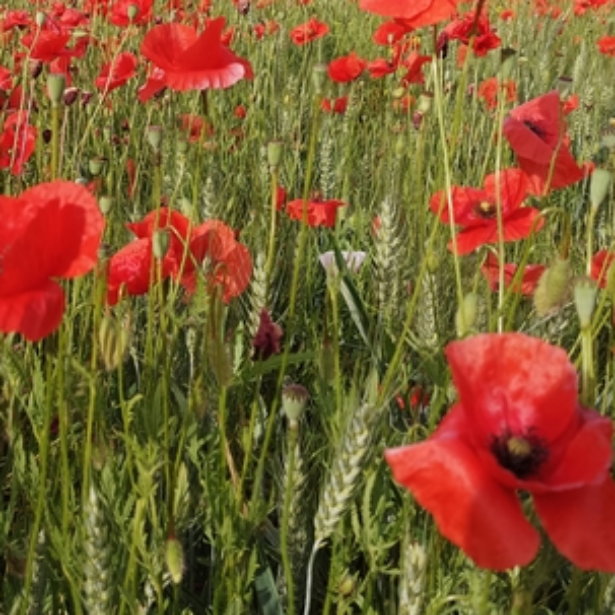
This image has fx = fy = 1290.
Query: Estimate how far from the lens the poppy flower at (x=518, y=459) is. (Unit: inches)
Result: roughly 14.0 in
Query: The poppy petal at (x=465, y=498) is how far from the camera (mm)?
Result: roughly 353 mm
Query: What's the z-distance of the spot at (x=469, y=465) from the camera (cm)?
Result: roughly 35.4 cm
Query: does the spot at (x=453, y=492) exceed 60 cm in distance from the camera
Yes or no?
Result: no
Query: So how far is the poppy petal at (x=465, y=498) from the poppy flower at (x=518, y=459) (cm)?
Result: roughly 1.8 cm
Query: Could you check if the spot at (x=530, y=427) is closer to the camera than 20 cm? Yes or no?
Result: no
